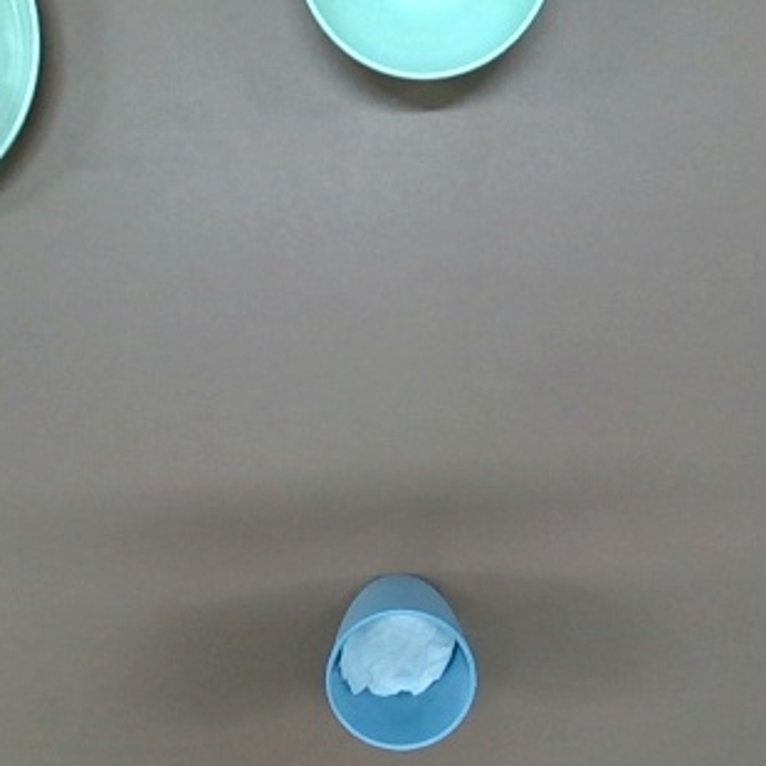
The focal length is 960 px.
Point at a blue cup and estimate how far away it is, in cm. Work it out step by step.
Pixel: (406, 720)
Endpoints: (329, 663), (473, 663)
Apparent size = 473 - 329 = 144 px
Physical size ≈ 8.2 cm
Distance = focal length * physical size / apparent size = 960 * 8.2 / 144 = 54.7 cm
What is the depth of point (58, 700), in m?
0.614
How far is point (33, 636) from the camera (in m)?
0.607
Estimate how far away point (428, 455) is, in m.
0.588
